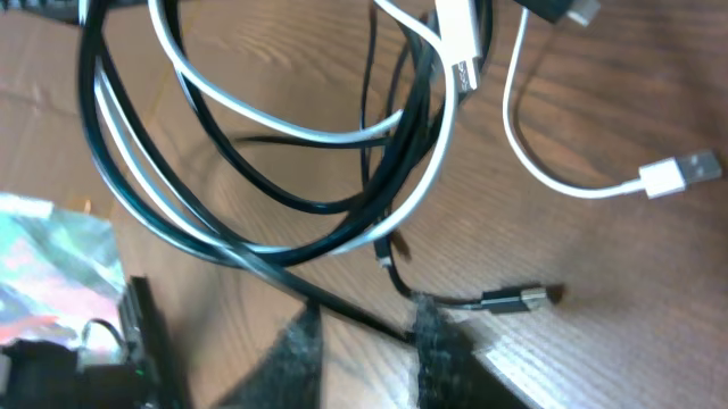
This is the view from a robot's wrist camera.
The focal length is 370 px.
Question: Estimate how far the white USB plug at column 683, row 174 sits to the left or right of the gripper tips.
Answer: right: 140 millimetres

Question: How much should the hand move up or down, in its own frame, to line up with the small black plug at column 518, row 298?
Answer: down: 56 millimetres

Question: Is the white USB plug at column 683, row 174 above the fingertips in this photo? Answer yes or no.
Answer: yes

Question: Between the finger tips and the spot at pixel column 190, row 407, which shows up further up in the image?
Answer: the finger tips

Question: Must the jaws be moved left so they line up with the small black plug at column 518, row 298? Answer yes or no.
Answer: no

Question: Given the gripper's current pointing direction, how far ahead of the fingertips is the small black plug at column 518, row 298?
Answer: 85 millimetres

